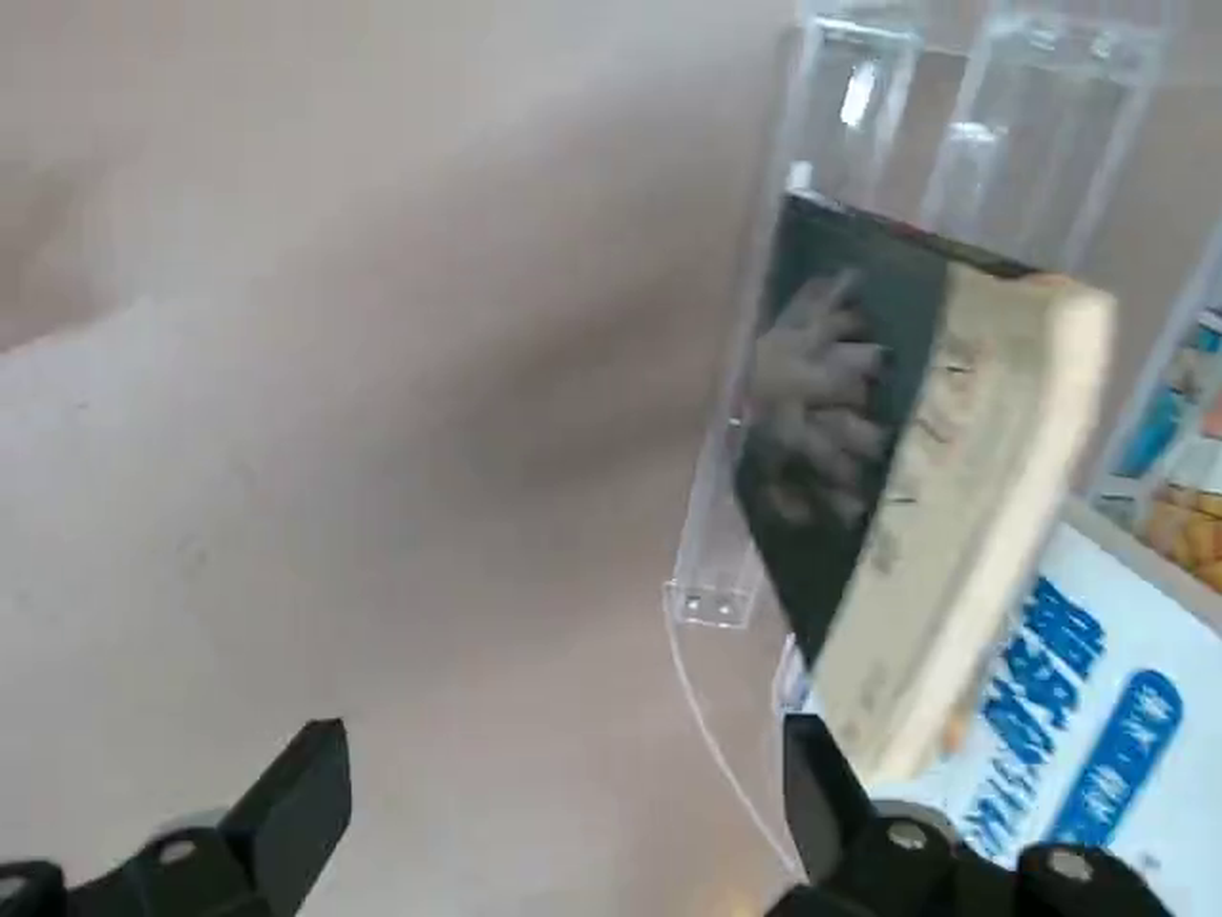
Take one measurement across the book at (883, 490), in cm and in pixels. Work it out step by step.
Real size ≈ 16.5 cm
Endpoints: (817, 701), (961, 245)
Apparent size = √((961 - 817)² + (701 - 245)²) = 478 px
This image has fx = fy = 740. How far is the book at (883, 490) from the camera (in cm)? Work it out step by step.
Distance = focal length × real size / apparent size = 740 × 16.5 / 478 = 25.5 cm
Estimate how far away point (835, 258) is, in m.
0.297
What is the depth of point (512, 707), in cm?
51.1
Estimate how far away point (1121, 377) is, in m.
0.270
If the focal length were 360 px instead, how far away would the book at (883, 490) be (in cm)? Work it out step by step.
Distance = focal length × real size / apparent size = 360 × 16.5 / 478 = 12.4 cm
